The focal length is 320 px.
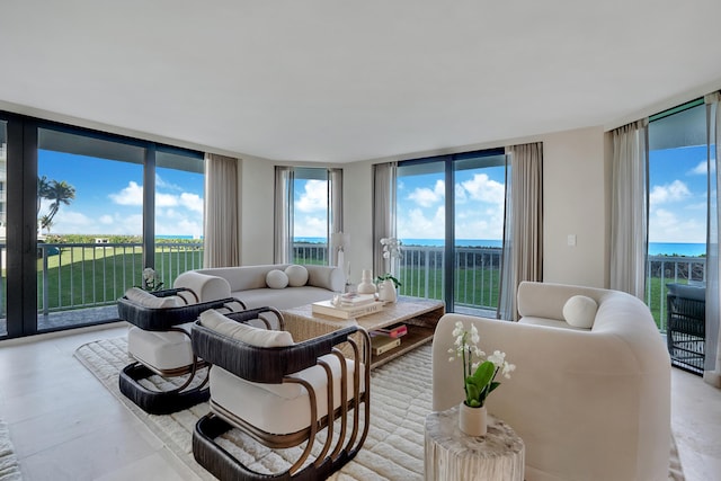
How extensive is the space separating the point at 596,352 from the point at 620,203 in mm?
3108

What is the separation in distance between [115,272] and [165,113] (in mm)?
2929

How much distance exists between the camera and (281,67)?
2.44 metres

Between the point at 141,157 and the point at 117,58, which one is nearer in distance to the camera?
the point at 117,58

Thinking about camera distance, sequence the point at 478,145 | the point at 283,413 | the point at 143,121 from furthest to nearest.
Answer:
the point at 478,145 → the point at 143,121 → the point at 283,413

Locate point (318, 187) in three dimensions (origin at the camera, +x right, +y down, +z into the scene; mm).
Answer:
(-803, -1006, 6031)

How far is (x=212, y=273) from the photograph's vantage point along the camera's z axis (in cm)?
382

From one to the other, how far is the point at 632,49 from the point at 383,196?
3624mm

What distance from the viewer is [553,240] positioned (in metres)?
4.01

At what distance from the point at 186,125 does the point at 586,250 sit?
16.4 ft

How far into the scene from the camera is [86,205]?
524 centimetres

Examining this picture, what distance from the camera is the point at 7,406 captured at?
2154 millimetres

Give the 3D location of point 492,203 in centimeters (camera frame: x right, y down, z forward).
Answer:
(199, -56, 477)

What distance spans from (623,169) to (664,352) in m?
2.95

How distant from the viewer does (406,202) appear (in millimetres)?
5500

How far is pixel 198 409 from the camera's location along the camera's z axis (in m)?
2.15

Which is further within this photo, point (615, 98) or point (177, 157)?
point (177, 157)

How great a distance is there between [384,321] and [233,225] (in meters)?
3.47

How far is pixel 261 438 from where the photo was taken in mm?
1353

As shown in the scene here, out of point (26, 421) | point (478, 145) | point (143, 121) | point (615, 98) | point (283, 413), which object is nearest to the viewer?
point (283, 413)

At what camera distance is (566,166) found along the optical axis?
392 cm

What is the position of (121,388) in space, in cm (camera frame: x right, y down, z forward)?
(-175, 108, 232)

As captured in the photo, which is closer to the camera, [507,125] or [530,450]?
[530,450]
